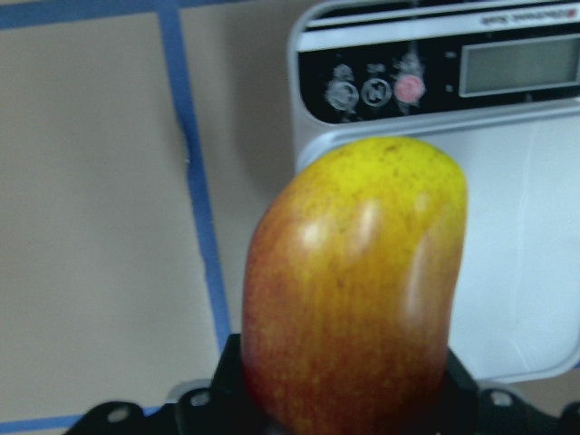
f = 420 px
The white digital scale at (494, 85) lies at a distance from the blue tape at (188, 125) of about 145 millimetres.
